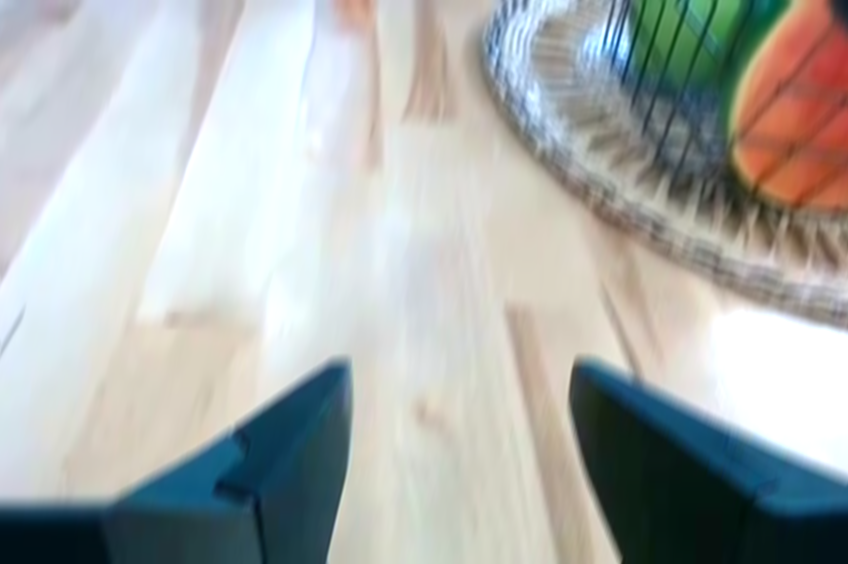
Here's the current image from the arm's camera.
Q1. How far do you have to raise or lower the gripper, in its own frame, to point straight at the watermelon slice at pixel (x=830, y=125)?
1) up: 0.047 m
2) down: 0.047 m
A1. 1) up: 0.047 m

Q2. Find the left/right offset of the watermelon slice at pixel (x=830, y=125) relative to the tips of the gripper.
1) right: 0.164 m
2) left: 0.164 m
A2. 1) right: 0.164 m

